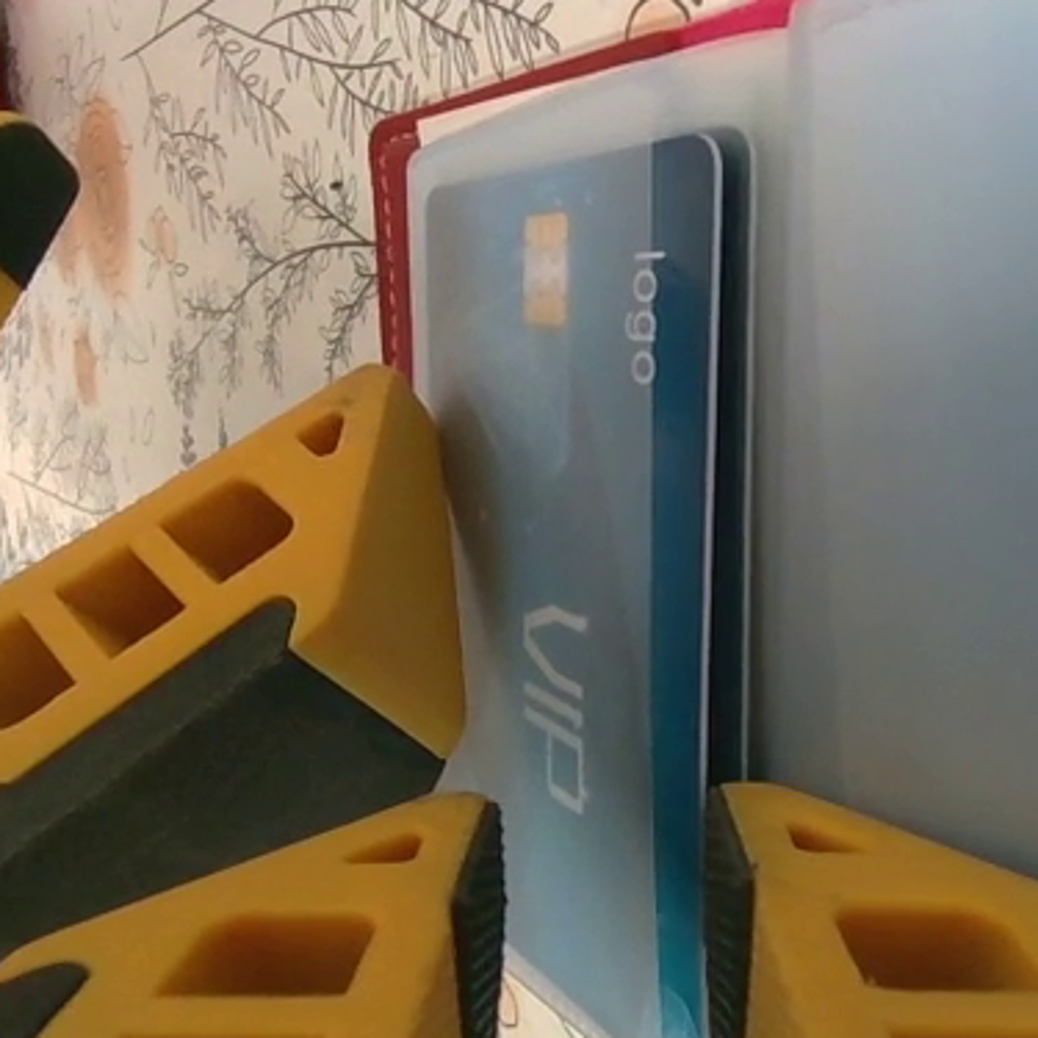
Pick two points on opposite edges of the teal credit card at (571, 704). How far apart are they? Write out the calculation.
Real size ≈ 9.5 cm
Edge pixels: (568, 1024), (578, 160)
Size in the image = √((578 - 568)² + (1024 - 160)²) = 864 px
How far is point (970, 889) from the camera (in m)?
0.072
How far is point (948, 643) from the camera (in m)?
0.080
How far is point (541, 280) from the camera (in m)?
0.112
